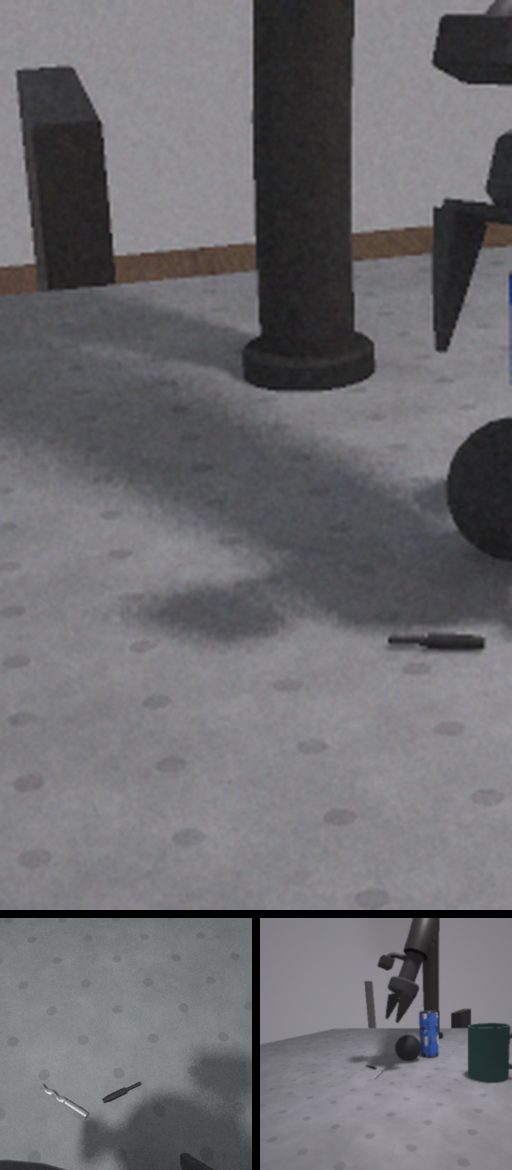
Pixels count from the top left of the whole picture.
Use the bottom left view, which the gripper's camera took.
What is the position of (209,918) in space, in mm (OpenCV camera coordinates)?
(129, -194, 363)

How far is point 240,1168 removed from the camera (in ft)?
0.731

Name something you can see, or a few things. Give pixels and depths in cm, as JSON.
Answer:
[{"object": "plug", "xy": [119, 1093], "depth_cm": 24.3}]

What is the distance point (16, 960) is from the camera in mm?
326

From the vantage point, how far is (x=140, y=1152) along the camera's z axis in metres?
0.227

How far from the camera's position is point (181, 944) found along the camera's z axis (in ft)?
1.118

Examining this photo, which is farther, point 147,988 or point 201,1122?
point 147,988

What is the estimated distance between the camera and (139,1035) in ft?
0.916

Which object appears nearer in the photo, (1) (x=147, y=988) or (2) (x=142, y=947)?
(1) (x=147, y=988)

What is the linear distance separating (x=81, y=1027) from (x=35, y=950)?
0.148 meters

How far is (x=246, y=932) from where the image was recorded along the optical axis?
352 mm

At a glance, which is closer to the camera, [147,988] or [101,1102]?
[101,1102]

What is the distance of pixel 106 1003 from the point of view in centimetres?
29.7

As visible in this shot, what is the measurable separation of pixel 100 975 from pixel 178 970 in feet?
0.352

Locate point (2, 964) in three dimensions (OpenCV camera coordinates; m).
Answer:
(-0.173, -0.112, 0.323)

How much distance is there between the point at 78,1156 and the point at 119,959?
254 millimetres

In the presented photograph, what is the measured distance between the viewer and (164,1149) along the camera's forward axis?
8.99 inches

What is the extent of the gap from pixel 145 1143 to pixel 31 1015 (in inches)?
7.89
